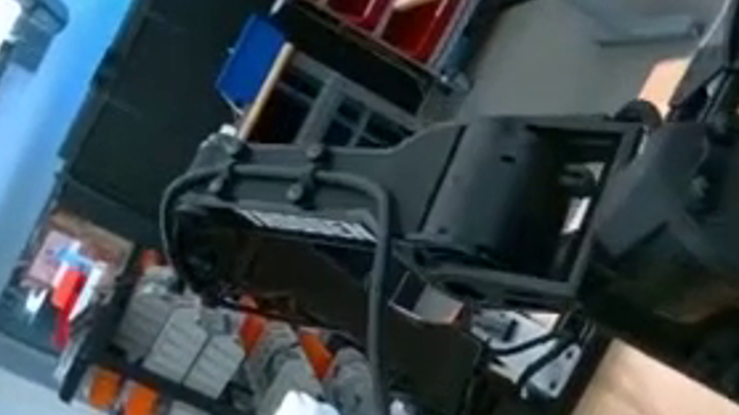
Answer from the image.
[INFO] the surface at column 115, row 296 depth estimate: 9.2 feet.
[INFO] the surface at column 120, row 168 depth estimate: 15.1 feet.
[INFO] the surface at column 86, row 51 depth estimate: 15.5 feet.
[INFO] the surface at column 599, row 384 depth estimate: 2.4 feet.
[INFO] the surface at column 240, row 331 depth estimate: 9.3 feet.
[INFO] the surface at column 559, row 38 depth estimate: 12.5 feet.
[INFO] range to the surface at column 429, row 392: 2.4 feet.
